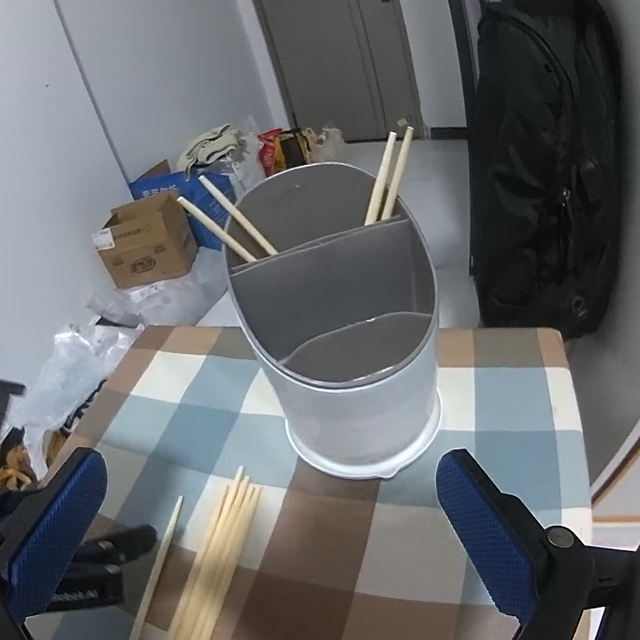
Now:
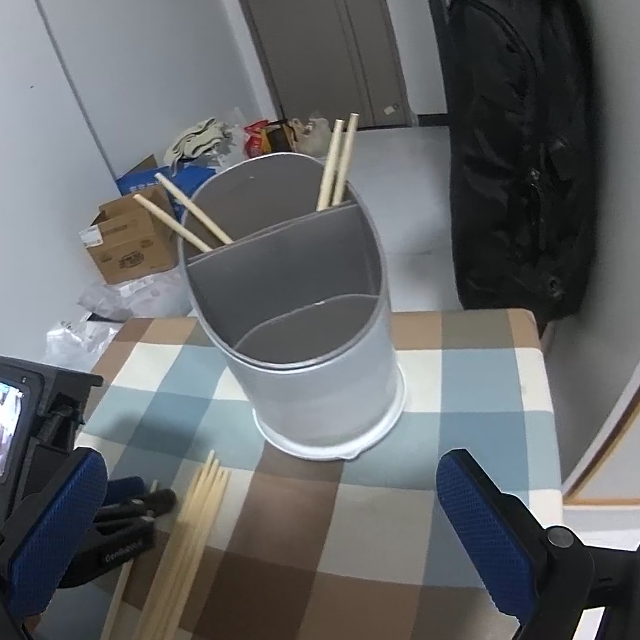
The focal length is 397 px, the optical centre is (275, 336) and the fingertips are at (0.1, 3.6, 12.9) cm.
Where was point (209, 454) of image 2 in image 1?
[238, 470]
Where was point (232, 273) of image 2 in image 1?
[277, 284]
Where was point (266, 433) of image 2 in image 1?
[300, 450]
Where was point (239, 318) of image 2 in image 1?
[281, 331]
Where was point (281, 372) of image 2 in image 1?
[331, 391]
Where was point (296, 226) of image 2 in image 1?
[345, 239]
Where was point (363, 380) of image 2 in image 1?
[410, 400]
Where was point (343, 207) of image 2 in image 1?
[394, 222]
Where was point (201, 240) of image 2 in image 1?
[245, 249]
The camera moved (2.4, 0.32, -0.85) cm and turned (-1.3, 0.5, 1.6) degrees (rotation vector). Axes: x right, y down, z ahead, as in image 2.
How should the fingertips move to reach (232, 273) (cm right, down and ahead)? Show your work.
In image 1: (277, 284)
Lens distortion: small
With the camera's turn undone = (277, 284) rotated by (1.3, -0.5, -1.6) degrees = (272, 275)
Parallax in x = 272 - 232 = 40 px
Pixels from centre = 272 - 275 = -3 px
Depth = (focal length × move right - pixels from centre × move ahead) / parallax = (397 × 2.4 - (-3) × (-0.85)) / 40 = (952.8 - 2.55) / 40 = 950.25 / 40 = 23.8 cm
Right of the camera = (x - centre x) × depth / focal length = (232 - 275) × 23.8 / 397 = -2.6 cm
Down from the camera = (y - centre y) × depth / focal length = (273 - 336) × 23.8 / 397 = -3.8 cm
Offset = (right, down, depth) - fingertips = (-2.6, -3.8, 23.8) - (0.1, 3.6, 12.9) = (-2.7, -7.4, 10.9) cm
Between the fingers? no
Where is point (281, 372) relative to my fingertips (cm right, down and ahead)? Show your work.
In image 1: (331, 391)
Lens distortion: small
With the camera's turn undone = (331, 391) rotated by (1.3, -0.5, -1.6) degrees = (329, 380)
Parallax in x = 329 - 281 = 48 px
Pixels from centre = 329 - 275 = 54 px
Depth = (focal length × move right - pixels from centre × move ahead) / parallax = (397 × 2.4 - 54 × (-0.85)) / 48 = (952.8 - (-45.9)) / 48 = 998.7 / 48 = 20.8 cm
Right of the camera = (x - centre x) × depth / focal length = (281 - 275) × 20.8 / 397 = 0.3 cm
Down from the camera = (y - centre y) × depth / focal length = (372 - 336) × 20.8 / 397 = 1.9 cm
Offset = (right, down, depth) - fingertips = (0.3, 1.9, 20.8) - (0.1, 3.6, 12.9) = (0.2, -1.7, 7.9) cm
Between the fingers? no
